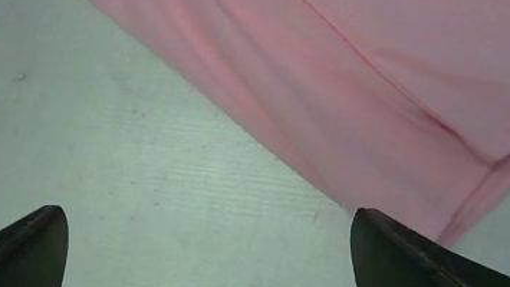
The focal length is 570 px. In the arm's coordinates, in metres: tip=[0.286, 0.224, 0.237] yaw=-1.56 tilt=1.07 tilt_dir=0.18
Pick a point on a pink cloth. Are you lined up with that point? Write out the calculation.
Pink cloth: at (388, 45)
Spot straight below the gripper: (305, 230)
Error right in the picture ≈ 0.058 m
Error up in the picture ≈ 0.121 m
Picture right, in the arm's axes = (cos(yaw), sin(yaw)) = (cos(-1.56), sin(-1.56)) = (0.011, -1.000)
Picture up, in the arm's axes = (-sin(yaw), cos(yaw)) = (1.000, 0.011)
Move = error right × picture right + error up × picture up = 0.058 × (0.011, -1.000) + 0.121 × (1.000, 0.011) = (0.122, -0.057) m
Target = tip + move = (0.286, 0.224) + (0.122, -0.057) = (0.408, 0.167) m
Length of the move = √(0.122² + (-0.057)²) = 0.135 m
Lined up (within 0.02 m)? 0.135 ≥ 0.02, so no
